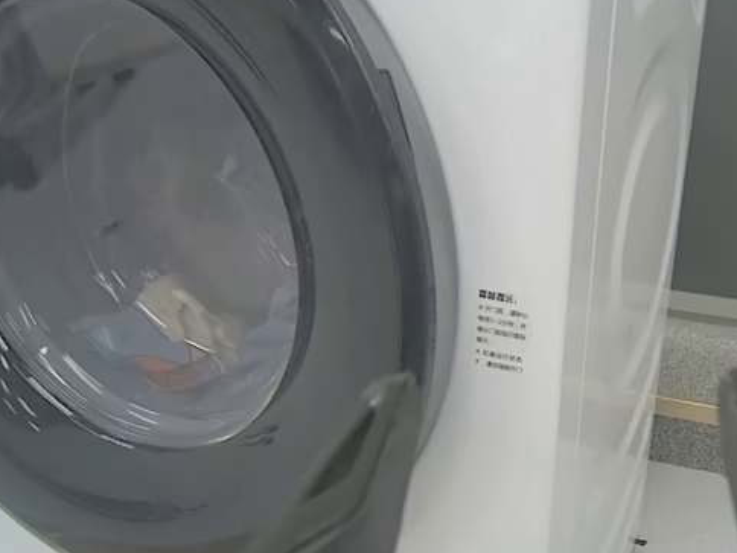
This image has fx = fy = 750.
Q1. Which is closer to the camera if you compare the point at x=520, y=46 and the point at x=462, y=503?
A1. the point at x=520, y=46

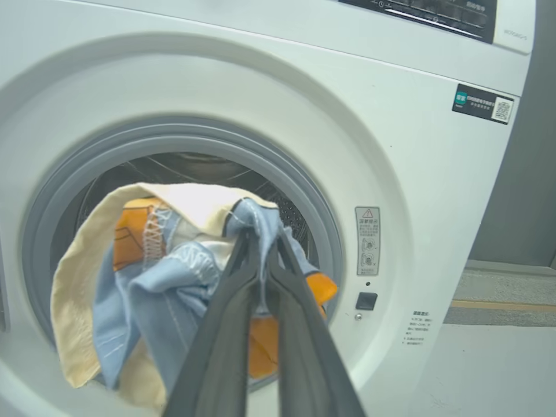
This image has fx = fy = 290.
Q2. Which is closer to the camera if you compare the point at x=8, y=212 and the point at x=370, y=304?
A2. the point at x=8, y=212

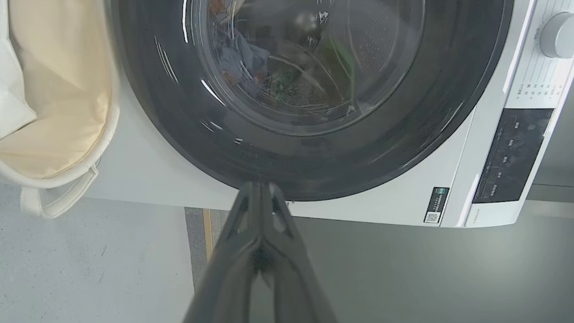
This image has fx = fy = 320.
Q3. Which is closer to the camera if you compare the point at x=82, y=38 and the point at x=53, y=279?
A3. the point at x=82, y=38

